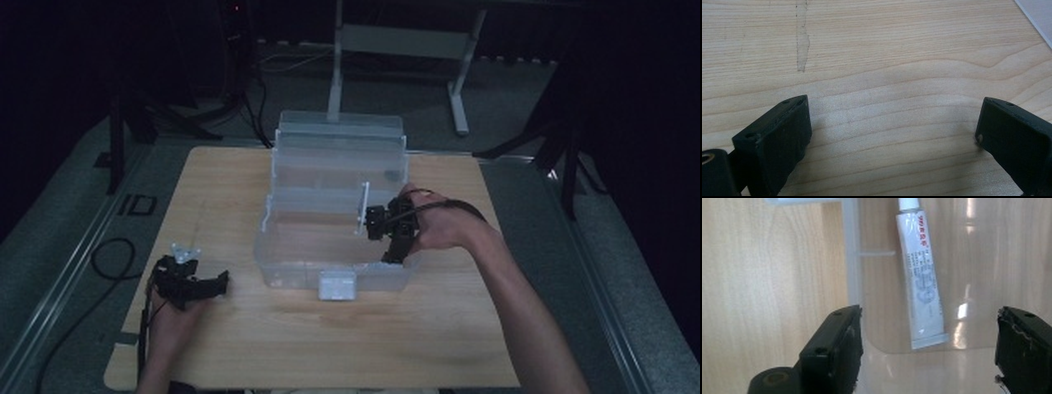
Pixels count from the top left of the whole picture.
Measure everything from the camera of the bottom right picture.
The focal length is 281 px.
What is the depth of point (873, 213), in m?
0.22
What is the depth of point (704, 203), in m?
0.20
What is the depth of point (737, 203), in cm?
20.1
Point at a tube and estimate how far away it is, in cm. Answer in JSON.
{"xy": [921, 270], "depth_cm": 20.8}
